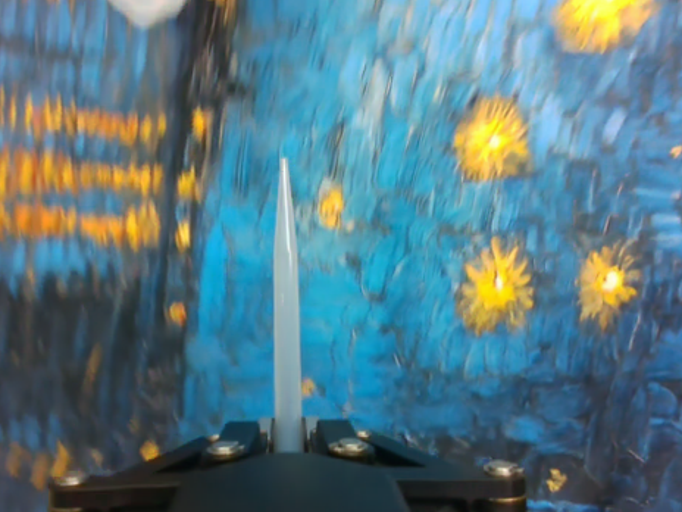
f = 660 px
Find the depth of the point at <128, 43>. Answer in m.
0.414
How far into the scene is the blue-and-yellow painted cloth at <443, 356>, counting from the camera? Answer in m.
0.457
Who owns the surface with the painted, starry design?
The photo cannot show that.
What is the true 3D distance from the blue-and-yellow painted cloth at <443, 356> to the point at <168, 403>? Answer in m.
0.194
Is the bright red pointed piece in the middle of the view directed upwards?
The pointed piece is directed upwards, but it is pale grey or white rather than bright red.
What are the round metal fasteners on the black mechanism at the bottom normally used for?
They are normally used to hold parts of a mechanism together.
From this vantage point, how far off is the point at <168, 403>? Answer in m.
0.462
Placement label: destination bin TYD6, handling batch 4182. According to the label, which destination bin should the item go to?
The item should go to destination bin TYD6.
